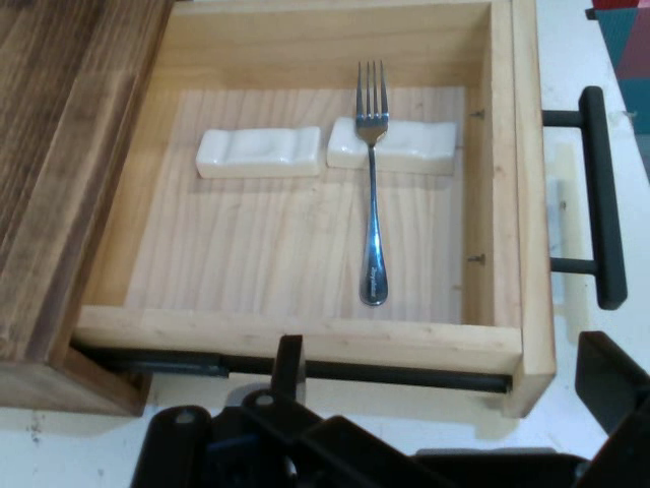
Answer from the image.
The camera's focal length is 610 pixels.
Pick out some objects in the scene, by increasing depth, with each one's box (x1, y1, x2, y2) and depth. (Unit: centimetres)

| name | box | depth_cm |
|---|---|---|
| wooden drawer | [63, 0, 555, 416] | 50.1 |
| silver metal fork | [355, 61, 389, 306] | 50.5 |

